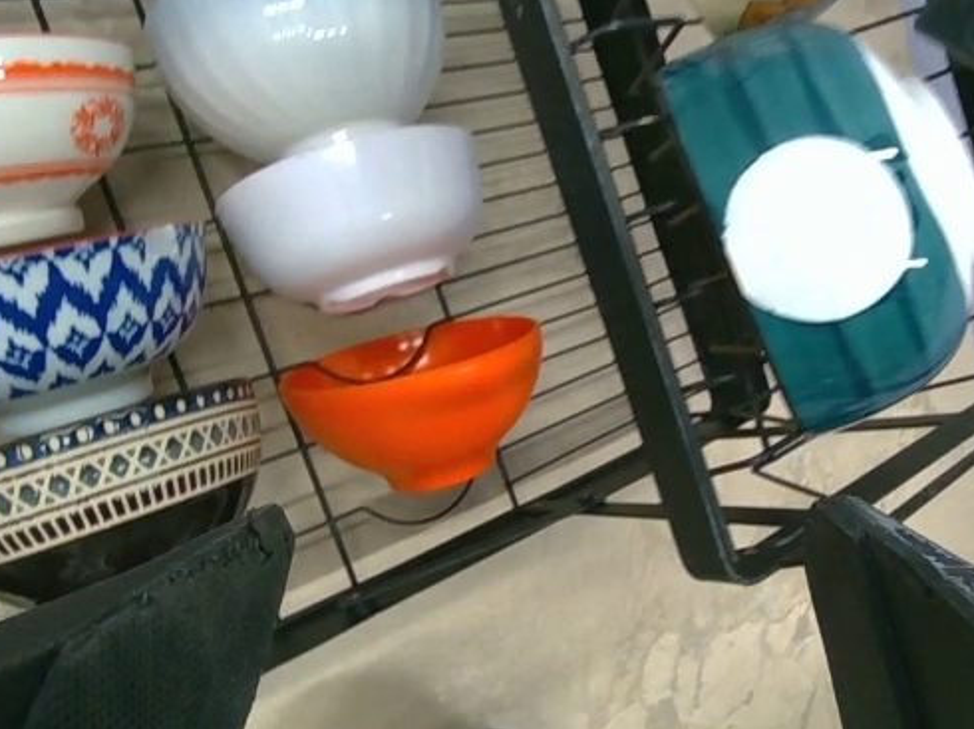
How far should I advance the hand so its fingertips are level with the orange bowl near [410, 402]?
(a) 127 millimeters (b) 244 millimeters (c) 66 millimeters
(a) 127 millimeters
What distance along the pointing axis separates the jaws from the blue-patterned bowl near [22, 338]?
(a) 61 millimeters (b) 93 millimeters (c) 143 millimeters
(b) 93 millimeters
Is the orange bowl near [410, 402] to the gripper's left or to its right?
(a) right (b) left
(b) left
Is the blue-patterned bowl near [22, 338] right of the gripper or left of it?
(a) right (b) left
(b) left
